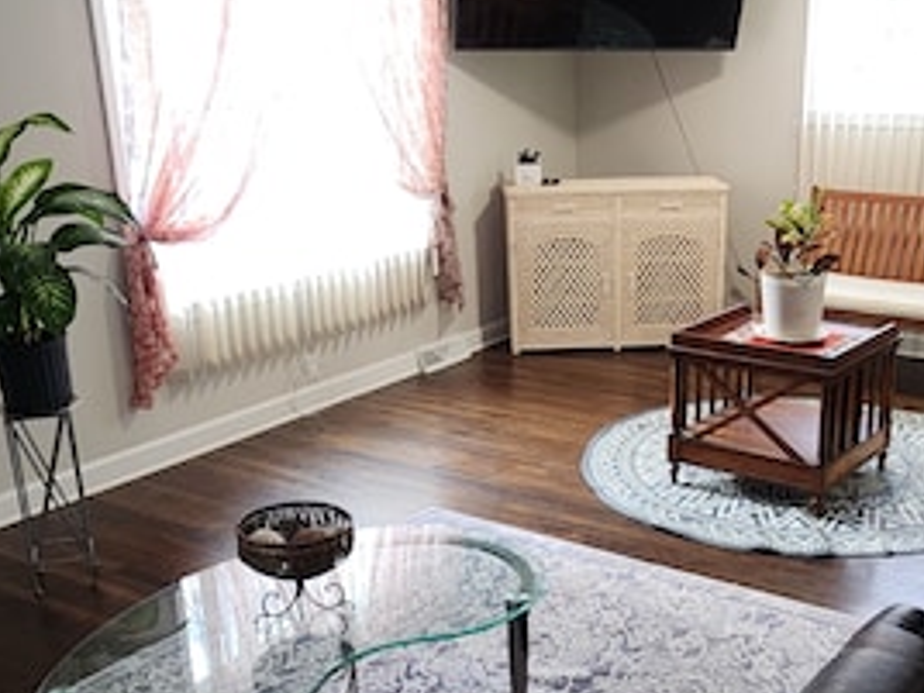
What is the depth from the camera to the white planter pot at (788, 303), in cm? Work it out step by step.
Edges: (794, 274), (794, 344)
Actual span parallel to the image plane ≈ 24.9 cm
Apparent span = 344 - 274 = 70 px
Focal length ≈ 1160 px
Depth = focal length · actual span / apparent span = 1160 · 24.9 / 70 = 412.6 cm
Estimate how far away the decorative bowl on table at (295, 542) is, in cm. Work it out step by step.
Edges: (235, 540), (354, 540)
Actual span parallel to the image plane ≈ 25.3 cm
Apparent span = 354 - 235 = 119 px
Depth = focal length · actual span / apparent span = 1160 · 25.3 / 119 = 246.6 cm
